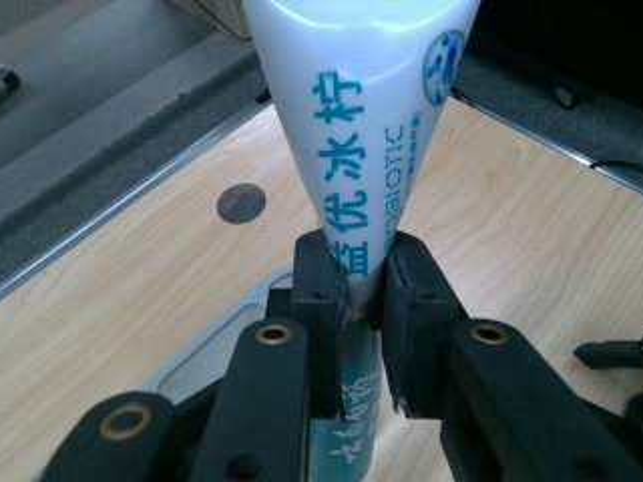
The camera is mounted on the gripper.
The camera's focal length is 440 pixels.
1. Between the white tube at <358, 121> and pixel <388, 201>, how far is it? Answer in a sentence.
The 3D distance between pixel <388, 201> and the white tube at <358, 121> comes to 1.8 centimetres.
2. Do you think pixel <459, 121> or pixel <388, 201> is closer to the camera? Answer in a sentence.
Checking pixel <459, 121> against pixel <388, 201>, the one with less depth is pixel <388, 201>.
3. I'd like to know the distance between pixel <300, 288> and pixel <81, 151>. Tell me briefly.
Straight-line distance, pixel <300, 288> to pixel <81, 151>: 152.5 centimetres.
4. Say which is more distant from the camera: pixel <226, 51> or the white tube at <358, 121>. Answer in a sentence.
Measured from the camera, the farther of pixel <226, 51> and the white tube at <358, 121> is pixel <226, 51>.
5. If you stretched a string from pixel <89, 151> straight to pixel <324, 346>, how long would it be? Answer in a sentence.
The vector from pixel <89, 151> to pixel <324, 346> has a length of 151.4 centimetres.
